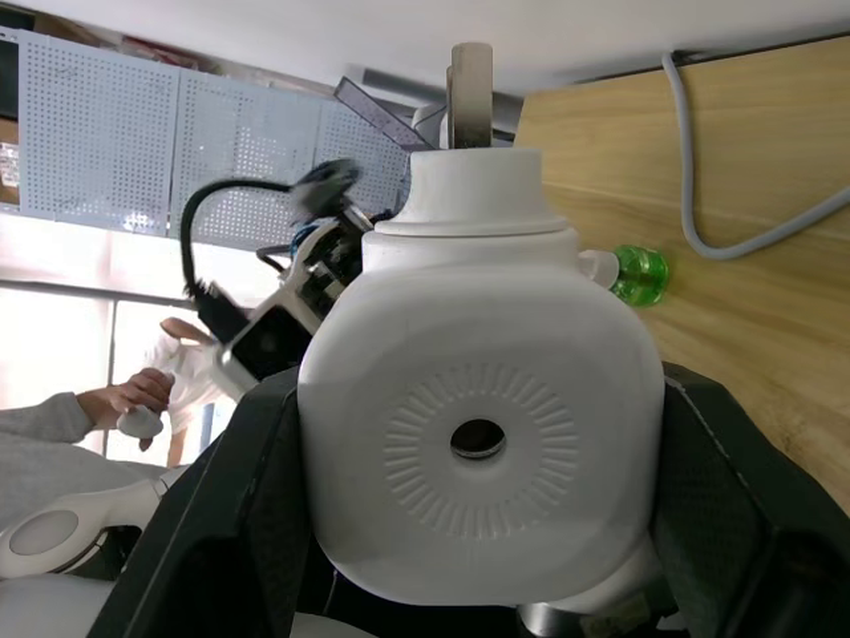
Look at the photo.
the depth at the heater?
81 mm.
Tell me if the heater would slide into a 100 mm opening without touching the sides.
Yes.
